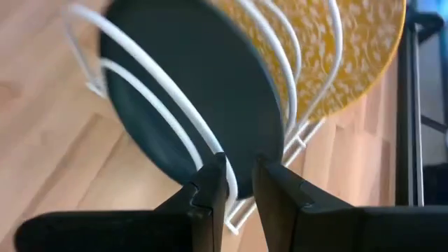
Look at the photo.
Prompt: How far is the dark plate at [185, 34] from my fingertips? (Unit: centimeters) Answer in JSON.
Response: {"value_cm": 9.3}

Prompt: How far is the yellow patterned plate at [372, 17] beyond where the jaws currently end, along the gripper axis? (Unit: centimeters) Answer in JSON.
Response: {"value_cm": 13.7}

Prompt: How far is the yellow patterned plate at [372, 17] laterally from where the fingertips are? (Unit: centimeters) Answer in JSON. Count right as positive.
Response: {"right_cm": 12.9}

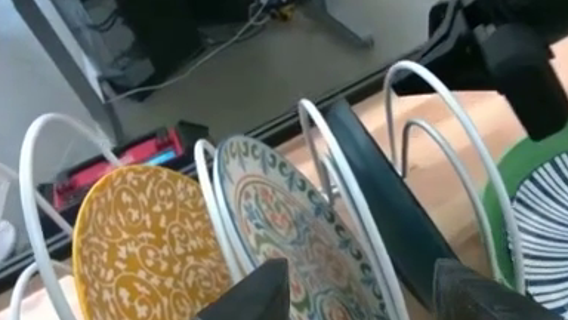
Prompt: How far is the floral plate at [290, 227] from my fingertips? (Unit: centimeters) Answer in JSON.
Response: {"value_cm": 17.6}

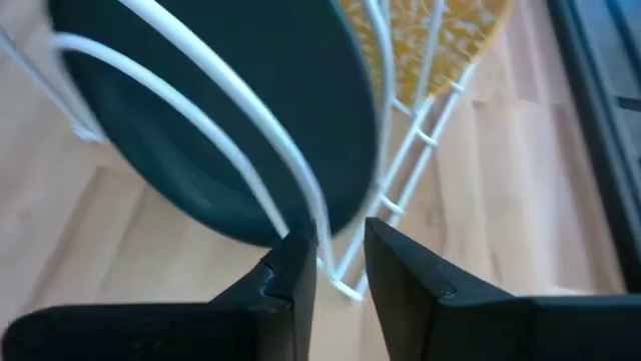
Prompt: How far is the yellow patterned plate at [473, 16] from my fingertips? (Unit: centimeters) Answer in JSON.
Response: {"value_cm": 18.6}

